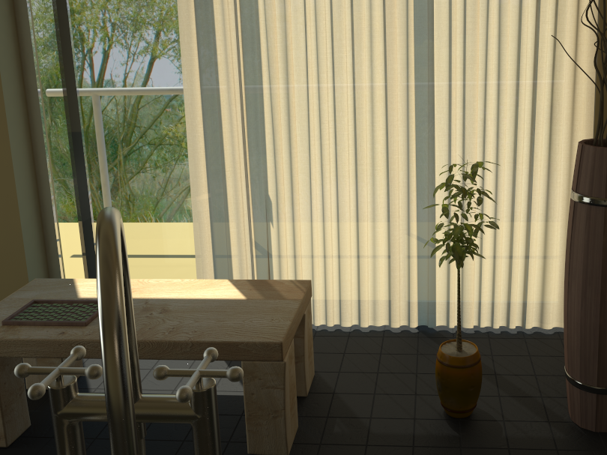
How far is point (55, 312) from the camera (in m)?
2.306
